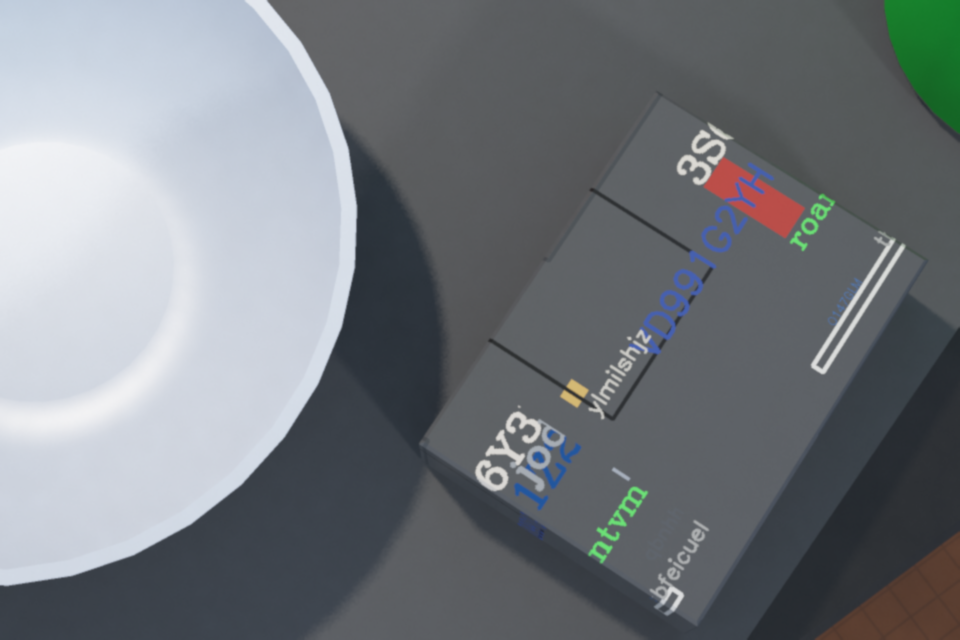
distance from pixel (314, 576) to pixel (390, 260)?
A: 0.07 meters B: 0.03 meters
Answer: A: 0.07 meters
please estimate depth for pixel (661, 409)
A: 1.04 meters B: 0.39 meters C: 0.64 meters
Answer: B: 0.39 meters
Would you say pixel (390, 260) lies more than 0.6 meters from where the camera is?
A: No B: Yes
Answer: A: No
